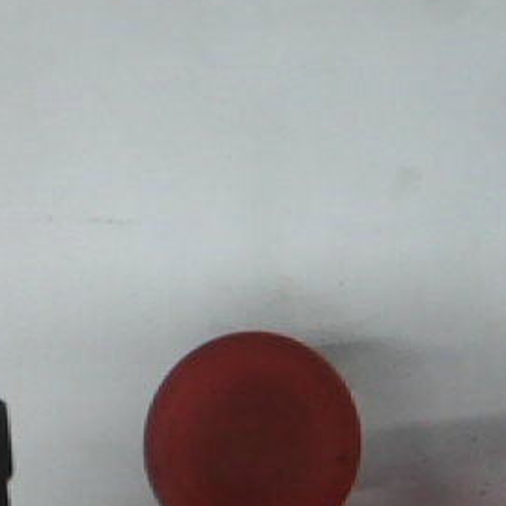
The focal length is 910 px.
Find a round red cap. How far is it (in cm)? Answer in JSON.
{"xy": [253, 445], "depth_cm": 16.2}
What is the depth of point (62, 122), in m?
0.246
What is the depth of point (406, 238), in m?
0.249
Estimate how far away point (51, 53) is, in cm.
24.9
